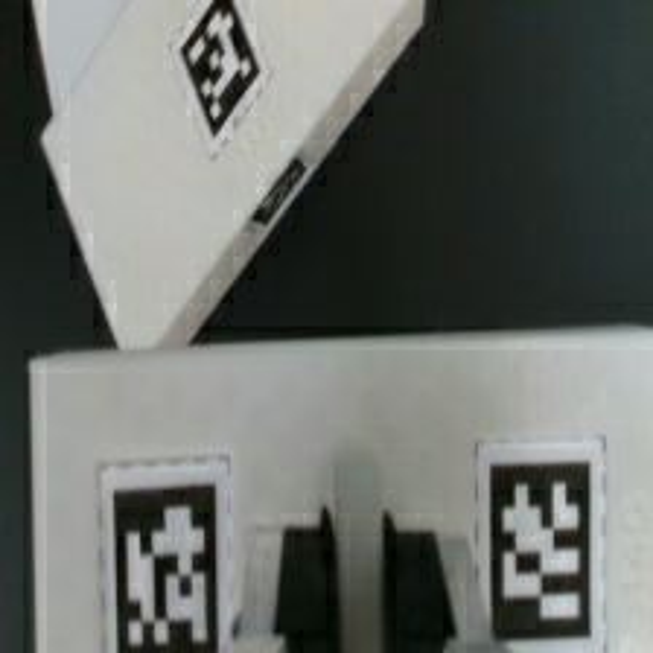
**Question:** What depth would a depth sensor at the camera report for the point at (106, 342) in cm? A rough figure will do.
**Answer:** 19cm.

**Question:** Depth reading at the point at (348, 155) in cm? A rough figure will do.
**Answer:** 17cm.

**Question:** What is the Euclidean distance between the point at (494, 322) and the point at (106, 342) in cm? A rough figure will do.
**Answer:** 15cm.

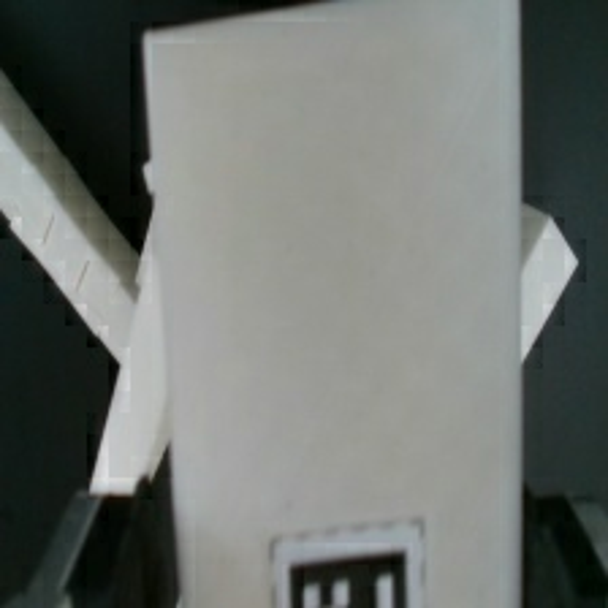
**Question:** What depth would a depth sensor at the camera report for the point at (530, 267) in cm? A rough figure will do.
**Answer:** 21cm.

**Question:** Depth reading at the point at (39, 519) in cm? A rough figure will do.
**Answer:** 26cm.

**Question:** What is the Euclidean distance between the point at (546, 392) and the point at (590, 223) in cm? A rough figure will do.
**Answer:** 6cm.

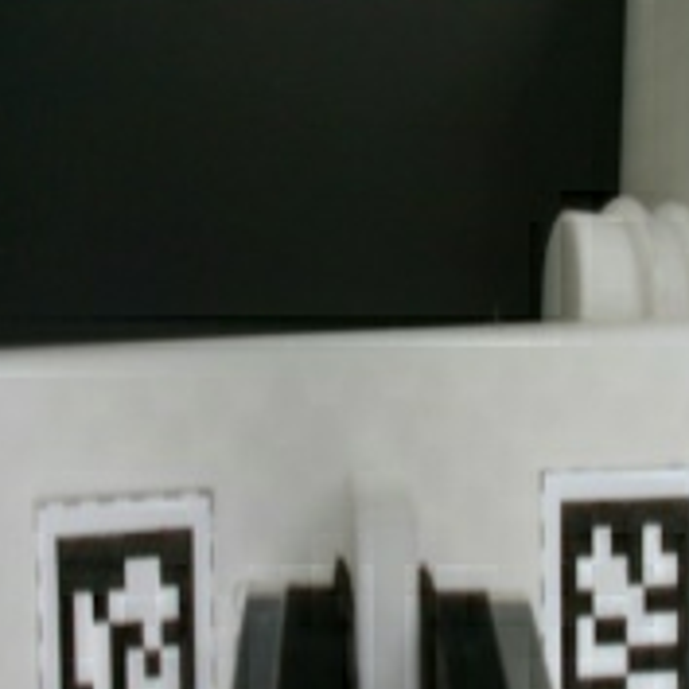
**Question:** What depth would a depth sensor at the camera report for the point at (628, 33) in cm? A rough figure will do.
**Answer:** 15cm.

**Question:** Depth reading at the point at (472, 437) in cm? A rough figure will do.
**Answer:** 11cm.

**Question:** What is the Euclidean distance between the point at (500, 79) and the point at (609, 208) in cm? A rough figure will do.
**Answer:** 4cm.

